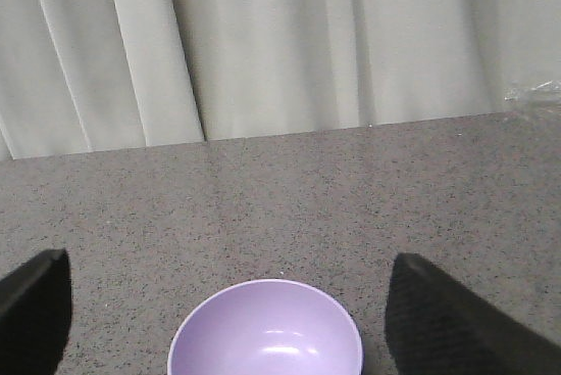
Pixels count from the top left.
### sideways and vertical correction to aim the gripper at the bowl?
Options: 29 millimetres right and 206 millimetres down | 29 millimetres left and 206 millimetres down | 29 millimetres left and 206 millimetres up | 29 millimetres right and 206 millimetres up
29 millimetres right and 206 millimetres down

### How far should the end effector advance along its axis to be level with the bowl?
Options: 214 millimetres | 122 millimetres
214 millimetres

